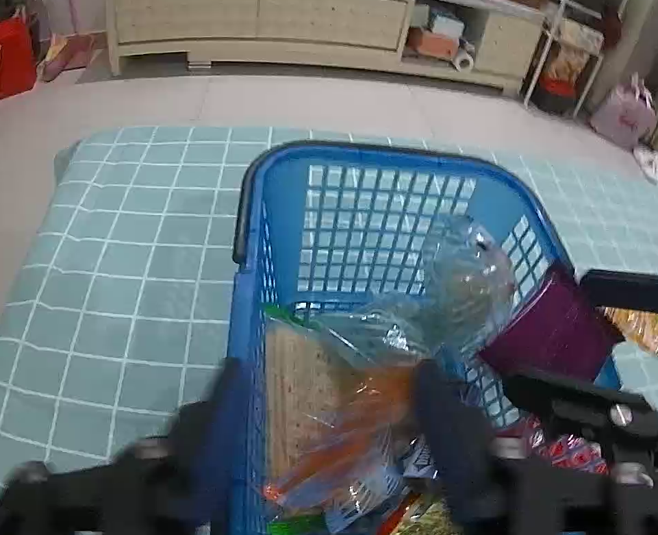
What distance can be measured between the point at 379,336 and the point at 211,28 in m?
1.385

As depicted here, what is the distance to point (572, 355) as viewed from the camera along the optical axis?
0.520ft

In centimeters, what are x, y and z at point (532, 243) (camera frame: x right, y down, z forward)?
(11.6, -1.3, 22.0)

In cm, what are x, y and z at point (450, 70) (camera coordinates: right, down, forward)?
(46.9, -75.5, 144.8)

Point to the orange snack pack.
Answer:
(356, 436)

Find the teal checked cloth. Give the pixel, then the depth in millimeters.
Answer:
(130,278), 282 millimeters

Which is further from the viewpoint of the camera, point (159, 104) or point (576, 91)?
point (576, 91)

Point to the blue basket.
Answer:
[253, 237]

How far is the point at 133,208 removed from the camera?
32.7cm

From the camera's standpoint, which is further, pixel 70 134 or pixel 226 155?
pixel 70 134

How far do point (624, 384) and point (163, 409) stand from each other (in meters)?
0.345

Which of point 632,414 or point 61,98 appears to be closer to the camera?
point 632,414

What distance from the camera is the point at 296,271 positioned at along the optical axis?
0.286 metres

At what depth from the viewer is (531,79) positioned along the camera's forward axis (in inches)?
58.00

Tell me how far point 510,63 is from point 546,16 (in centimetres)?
26.2

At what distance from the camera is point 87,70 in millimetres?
1314

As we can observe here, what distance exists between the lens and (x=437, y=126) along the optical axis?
128.4 centimetres

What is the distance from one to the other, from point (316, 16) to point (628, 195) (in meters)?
1.183

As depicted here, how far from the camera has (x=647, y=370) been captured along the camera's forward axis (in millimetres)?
284

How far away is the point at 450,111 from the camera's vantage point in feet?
4.481
